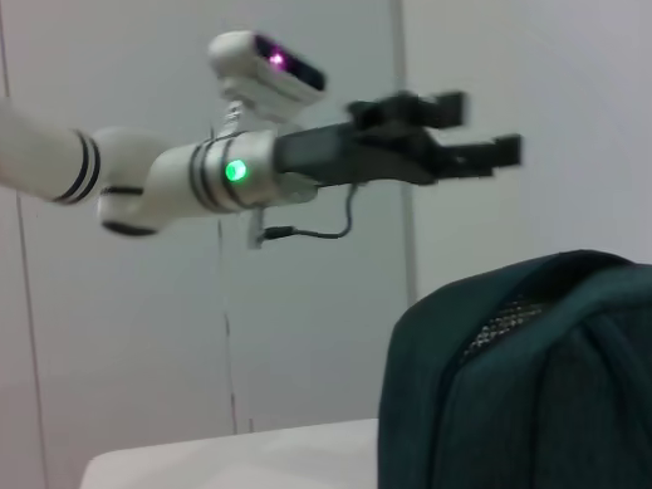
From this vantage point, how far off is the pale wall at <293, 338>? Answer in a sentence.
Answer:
From where the picture was taken, the pale wall at <293, 338> is about 152 centimeters away.
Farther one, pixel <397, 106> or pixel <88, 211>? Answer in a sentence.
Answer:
Seen from the camera, of pixel <397, 106> and pixel <88, 211> the further one is pixel <88, 211>.
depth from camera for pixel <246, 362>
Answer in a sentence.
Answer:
From the lens, pixel <246, 362> is about 152 centimeters away.
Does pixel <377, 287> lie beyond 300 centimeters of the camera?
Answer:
No.
